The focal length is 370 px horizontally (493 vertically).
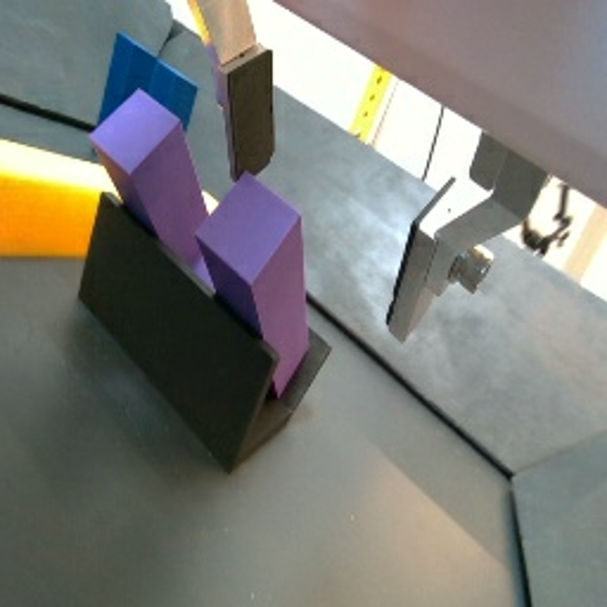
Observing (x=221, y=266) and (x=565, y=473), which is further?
(x=565, y=473)

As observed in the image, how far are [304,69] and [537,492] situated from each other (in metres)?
0.70

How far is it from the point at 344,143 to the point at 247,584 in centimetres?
43.5

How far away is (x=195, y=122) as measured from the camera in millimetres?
517

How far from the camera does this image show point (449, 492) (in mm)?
260

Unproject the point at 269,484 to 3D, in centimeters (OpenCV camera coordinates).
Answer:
(-1.3, 6.4, 17.7)

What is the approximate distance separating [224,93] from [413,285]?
0.282 feet

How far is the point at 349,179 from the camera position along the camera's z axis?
46.6cm

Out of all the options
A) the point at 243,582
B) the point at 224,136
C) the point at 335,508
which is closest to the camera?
the point at 243,582

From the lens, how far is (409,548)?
0.635ft

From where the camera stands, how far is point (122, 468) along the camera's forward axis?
144 mm

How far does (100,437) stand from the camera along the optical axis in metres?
0.15

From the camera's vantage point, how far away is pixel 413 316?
117 millimetres

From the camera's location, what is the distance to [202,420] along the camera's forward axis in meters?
0.17

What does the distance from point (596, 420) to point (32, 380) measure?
0.44m

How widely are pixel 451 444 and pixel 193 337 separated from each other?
0.816 feet

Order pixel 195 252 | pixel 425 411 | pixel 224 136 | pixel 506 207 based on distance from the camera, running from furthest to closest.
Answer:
1. pixel 224 136
2. pixel 425 411
3. pixel 195 252
4. pixel 506 207

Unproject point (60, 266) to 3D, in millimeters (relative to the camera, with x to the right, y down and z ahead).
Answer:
(-141, -18, 221)

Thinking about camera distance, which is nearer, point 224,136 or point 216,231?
point 216,231

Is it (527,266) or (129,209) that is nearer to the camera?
(129,209)

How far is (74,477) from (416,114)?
72.9 cm

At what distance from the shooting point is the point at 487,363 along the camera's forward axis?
14.47 inches

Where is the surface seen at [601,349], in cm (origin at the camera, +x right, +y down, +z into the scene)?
(30.9, 3.3, 37.3)
